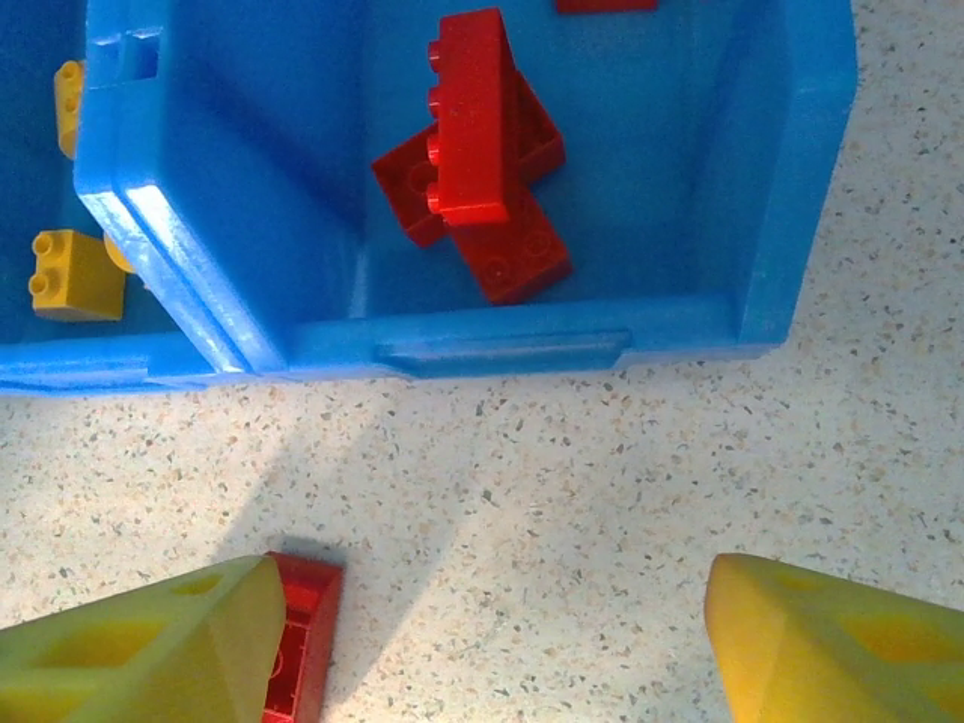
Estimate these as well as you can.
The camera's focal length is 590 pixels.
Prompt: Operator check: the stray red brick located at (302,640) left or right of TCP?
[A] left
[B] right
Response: A

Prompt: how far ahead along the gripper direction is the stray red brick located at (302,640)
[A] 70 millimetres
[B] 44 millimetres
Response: A

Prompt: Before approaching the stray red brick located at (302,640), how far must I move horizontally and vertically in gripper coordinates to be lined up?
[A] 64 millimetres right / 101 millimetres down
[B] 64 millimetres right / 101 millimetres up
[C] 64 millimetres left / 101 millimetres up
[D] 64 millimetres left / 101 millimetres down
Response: D

